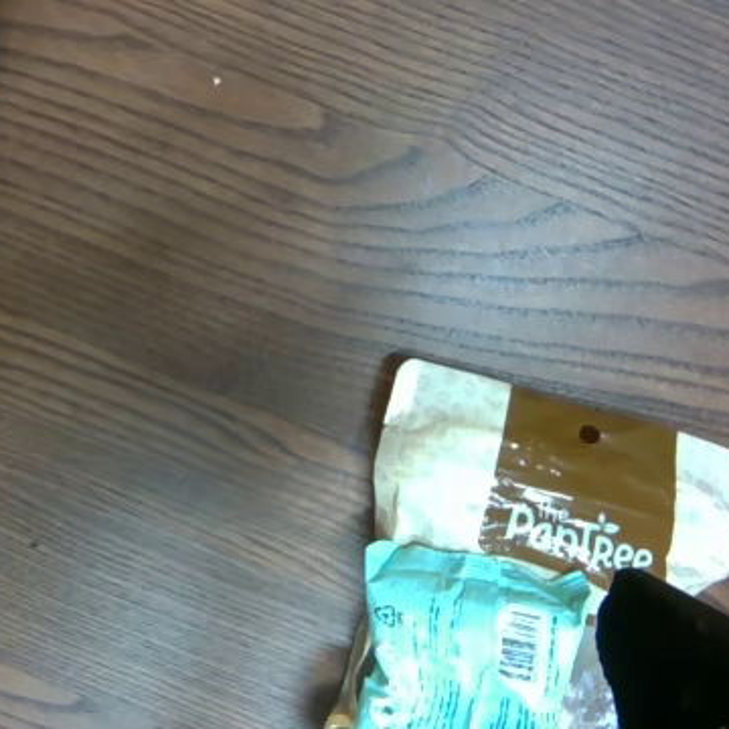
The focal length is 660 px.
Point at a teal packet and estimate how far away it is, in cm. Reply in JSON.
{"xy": [476, 624], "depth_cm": 23.6}
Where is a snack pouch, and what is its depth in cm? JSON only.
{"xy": [525, 476], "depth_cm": 24.3}
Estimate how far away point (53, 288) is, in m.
0.274
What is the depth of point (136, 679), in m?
0.304
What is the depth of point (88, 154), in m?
0.264
